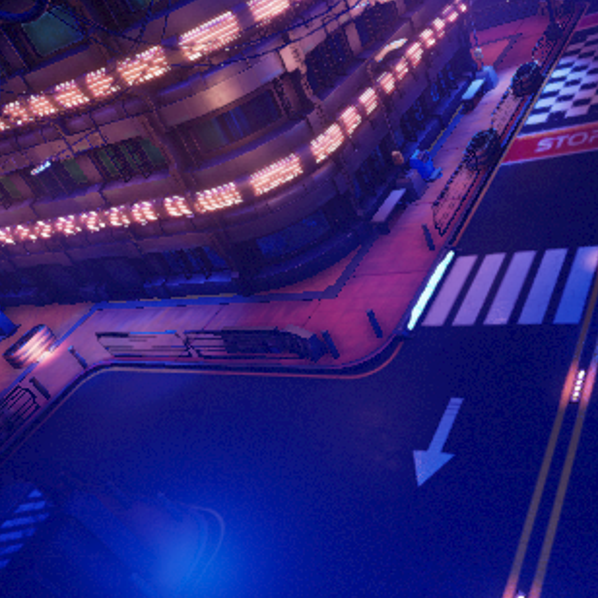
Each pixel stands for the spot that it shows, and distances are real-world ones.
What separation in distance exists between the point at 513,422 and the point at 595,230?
8527 millimetres

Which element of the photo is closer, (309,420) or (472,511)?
(472,511)

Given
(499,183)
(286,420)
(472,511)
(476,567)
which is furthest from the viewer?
(499,183)

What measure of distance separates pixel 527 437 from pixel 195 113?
15075 mm

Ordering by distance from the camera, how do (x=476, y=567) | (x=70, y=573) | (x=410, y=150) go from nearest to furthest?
(x=476, y=567)
(x=70, y=573)
(x=410, y=150)

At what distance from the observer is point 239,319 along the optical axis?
24.6m

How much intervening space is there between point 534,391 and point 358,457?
4865 mm

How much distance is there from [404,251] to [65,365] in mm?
15436

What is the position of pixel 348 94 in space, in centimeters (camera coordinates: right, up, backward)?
(211, 799, -2533)

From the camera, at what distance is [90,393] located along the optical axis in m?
25.3

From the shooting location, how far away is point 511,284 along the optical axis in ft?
62.9

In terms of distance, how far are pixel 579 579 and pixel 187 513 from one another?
10.2 metres

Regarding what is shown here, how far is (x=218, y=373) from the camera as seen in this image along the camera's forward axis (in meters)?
22.4

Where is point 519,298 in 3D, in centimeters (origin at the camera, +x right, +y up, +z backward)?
(679, -1, -1842)

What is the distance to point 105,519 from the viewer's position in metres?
14.9

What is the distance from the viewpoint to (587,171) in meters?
22.8

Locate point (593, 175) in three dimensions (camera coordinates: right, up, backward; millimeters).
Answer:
(10974, 4519, -22433)

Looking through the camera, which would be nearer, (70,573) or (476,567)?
(476,567)

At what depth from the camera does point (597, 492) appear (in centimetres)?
1203

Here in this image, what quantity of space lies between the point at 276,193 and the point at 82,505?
43.4 feet

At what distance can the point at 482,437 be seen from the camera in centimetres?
1460

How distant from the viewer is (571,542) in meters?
11.4
